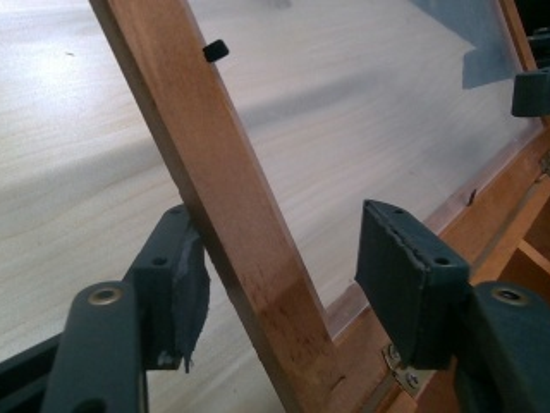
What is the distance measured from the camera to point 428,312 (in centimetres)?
7.2

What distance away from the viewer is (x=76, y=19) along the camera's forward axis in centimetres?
24.4

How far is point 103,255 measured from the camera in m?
0.152

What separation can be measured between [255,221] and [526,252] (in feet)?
0.460

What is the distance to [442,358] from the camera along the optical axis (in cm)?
7.5

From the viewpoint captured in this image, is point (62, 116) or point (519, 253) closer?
point (519, 253)

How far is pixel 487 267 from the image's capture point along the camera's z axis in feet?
0.460

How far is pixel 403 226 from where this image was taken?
3.40 inches

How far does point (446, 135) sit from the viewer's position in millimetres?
190

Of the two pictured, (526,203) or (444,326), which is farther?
(526,203)

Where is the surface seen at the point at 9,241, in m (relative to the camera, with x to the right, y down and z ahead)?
(-0.107, 0.014, 0.141)

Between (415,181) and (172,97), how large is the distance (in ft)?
0.411

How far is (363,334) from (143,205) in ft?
0.390

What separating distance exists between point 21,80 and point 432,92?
0.217 metres

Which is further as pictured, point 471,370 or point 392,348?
point 392,348

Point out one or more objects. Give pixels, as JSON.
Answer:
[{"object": "brass hinge", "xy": [399, 365]}]

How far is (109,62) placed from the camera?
22.8cm

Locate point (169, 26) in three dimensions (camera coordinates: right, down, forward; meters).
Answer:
(-0.023, -0.039, 0.080)
